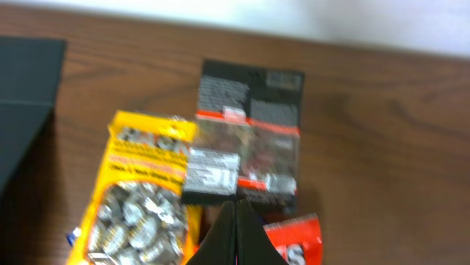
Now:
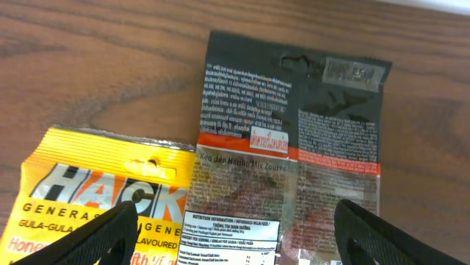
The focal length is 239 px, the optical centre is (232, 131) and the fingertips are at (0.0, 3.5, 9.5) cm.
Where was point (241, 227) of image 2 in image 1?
[219, 157]
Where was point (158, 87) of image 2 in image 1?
[175, 89]
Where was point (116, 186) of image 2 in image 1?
[154, 137]
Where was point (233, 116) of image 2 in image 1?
[216, 104]
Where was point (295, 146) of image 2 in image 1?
[249, 118]
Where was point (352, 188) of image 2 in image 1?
[282, 141]
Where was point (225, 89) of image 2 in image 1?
[211, 90]
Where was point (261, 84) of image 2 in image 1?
[231, 87]
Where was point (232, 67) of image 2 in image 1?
[215, 78]
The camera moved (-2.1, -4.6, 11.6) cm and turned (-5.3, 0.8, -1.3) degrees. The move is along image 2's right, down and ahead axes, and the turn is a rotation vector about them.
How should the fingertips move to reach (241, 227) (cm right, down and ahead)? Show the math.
Same point in image 1: (219, 157)
Lens distortion: small
Without the rotation = (219, 157) rotated by (5.3, -0.8, 1.3) degrees = (215, 134)
Parallax in y = 134 - 227 = -93 px
Pixels from centre = 134 - 131 = 3 px
Depth = (focal length × move down - pixels from centre × move ahead) / parallax = (239 × (-4.6) - 3 × 11.6) / (-93) = (-1099.4 - 34.8) / (-93) = -1134.2 / (-93) = 12.2 cm
Right of the camera = (x - centre x) × depth / focal length = (241 - 232) × 12.2 / 239 = 0.5 cm
Down from the camera = (y - centre y) × depth / focal length = (227 - 131) × 12.2 / 239 = 4.9 cm
From the fingertips = (right, down, depth) - fingertips = (0.5, 4.9, 12.2) - (0.0, 3.5, 9.5) = (0.5, 1.4, 2.7) cm
If I closed now, would that point be between the fingertips? no
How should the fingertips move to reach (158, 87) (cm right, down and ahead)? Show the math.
Same point in image 1: (175, 89)
Lens distortion: small
Without the rotation = (175, 89) rotated by (5.3, -0.8, 1.3) degrees = (171, 64)
Parallax in y = 64 - 87 = -23 px
Pixels from centre = 64 - 131 = -67 px
Depth = (focal length × move down - pixels from centre × move ahead) / parallax = (239 × (-4.6) - (-67) × 11.6) / (-23) = (-1099.4 - (-777.2)) / (-23) = -322.2 / (-23) = 14.0 cm
Right of the camera = (x - centre x) × depth / focal length = (158 - 232) × 14.0 / 239 = -4.3 cm
Down from the camera = (y - centre y) × depth / focal length = (87 - 131) × 14.0 / 239 = -2.6 cm
From the fingertips = (right, down, depth) - fingertips = (-4.3, -2.6, 14.0) - (0.0, 3.5, 9.5) = (-4.3, -6.1, 4.5) cm
If I closed now, would that point be between the fingertips? no
